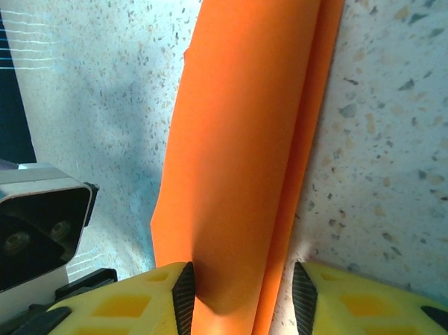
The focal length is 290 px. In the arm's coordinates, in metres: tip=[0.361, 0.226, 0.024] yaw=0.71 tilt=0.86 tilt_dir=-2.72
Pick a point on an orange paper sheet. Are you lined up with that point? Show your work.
Orange paper sheet: at (227, 176)
Going straight down, the gripper lands at: (246, 275)
Gap right in the image ≈ -0.007 m
Gap up in the image ≈ 0.032 m
Image right, in the arm's axes = (cos(yaw), sin(yaw)) = (cos(0.71), sin(0.71)) = (0.758, 0.652)
Image up, in the arm's axes = (-sin(yaw), cos(yaw)) = (-0.652, 0.758)
Move = gap right * image right + gap up * image up = -0.007 * (0.758, 0.652) + 0.032 * (-0.652, 0.758) = (-0.026, 0.020) m
Target = tip + move = (0.361, 0.226) + (-0.026, 0.020) = (0.335, 0.246) m
Length of the move = sqrt((-0.026)^2 + 0.020^2) = 0.033 m
Lined up (within 0.02 m)? 0.033 >= 0.02, so no
